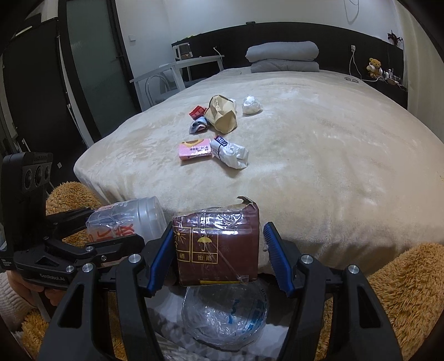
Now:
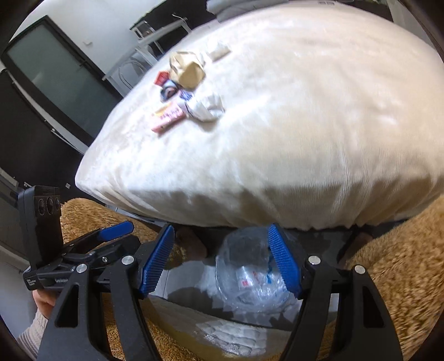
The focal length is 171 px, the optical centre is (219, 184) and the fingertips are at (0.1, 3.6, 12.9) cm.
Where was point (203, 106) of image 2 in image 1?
[235, 155]
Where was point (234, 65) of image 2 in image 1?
[264, 128]
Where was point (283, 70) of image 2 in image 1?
[301, 146]
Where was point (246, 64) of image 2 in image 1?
[274, 130]
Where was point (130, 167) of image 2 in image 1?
[145, 179]
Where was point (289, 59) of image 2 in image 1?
[308, 137]
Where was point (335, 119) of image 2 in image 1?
[330, 195]
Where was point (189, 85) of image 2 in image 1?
[220, 129]
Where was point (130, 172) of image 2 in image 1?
[144, 184]
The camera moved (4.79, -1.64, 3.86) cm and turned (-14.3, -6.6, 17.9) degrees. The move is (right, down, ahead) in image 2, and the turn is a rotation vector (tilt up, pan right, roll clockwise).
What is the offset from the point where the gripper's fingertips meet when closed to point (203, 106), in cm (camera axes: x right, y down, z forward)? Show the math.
In image 1: (235, 155)
Lens distortion: too large to triangulate
Estimated depth ≈ 19.7 cm
Right of the camera ≈ -2.1 cm
Down from the camera ≈ -9.8 cm
From the fingertips = (right, down, depth) - fingertips = (-2.1, -9.8, 19.7) - (0.1, 3.6, 12.9) = (-2.2, -13.4, 6.8) cm
Between the fingers? no
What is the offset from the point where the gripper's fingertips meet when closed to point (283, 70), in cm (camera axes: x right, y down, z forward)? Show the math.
In image 1: (301, 146)
Lens distortion: too large to triangulate
Estimated depth ≈ 19.0 cm
Right of the camera ≈ 9.0 cm
Down from the camera ≈ -16.0 cm
From the fingertips = (right, down, depth) - fingertips = (9.0, -16.0, 19.0) - (0.1, 3.6, 12.9) = (8.9, -19.6, 6.1) cm
Between the fingers? no
